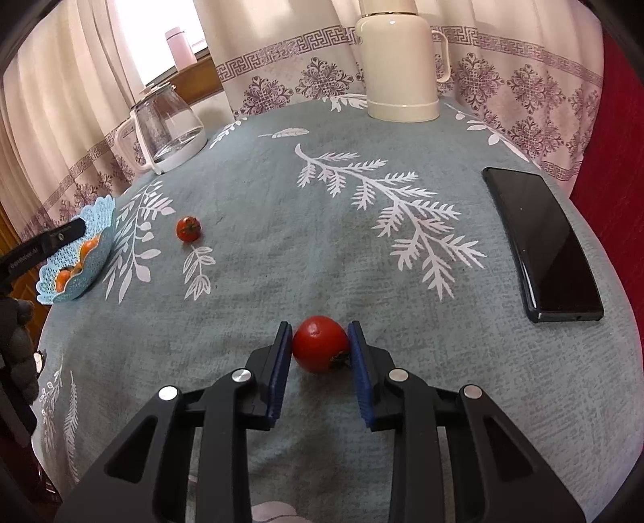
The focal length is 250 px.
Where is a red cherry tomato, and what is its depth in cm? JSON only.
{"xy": [320, 344], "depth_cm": 10.6}
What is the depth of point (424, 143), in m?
0.26
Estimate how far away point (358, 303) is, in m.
0.14
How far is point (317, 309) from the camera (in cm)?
14.8
